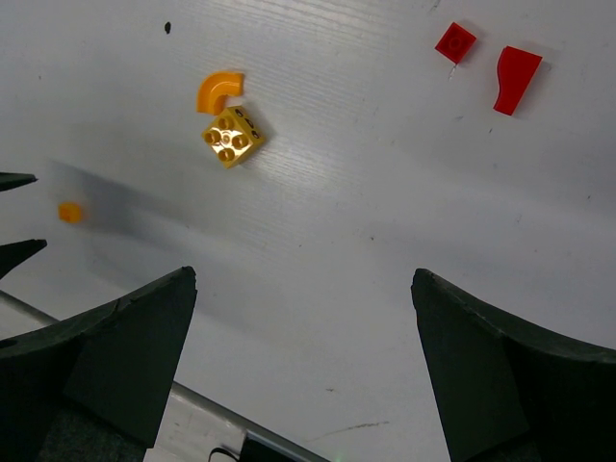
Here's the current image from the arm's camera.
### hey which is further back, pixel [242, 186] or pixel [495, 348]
pixel [242, 186]

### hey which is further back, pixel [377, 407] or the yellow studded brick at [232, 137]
pixel [377, 407]

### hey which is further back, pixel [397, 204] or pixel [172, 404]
pixel [172, 404]

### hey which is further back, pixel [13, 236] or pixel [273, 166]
pixel [13, 236]

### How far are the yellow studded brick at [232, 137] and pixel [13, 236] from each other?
13 inches

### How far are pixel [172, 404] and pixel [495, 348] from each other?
17 inches

